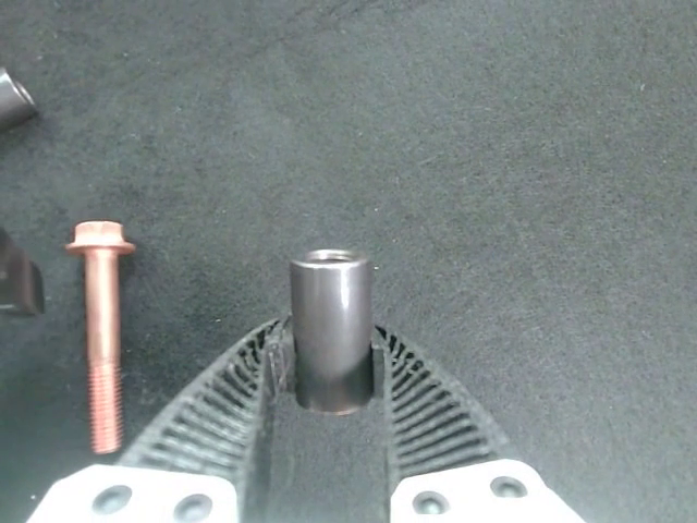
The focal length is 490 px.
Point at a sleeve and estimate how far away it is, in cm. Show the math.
Position in the image: (332, 300)
Endpoints: (293, 332), (370, 330)
Apparent size = sqrt((370 - 293)^2 + (332 - 330)^2) = 77 px
True size: about 1.9 cm
Depth = focal length * true size / apparent size = 490 * 1.9 / 77 = 12.1 cm
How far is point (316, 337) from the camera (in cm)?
11.7
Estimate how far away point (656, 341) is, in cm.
18.4
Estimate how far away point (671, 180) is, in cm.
20.2
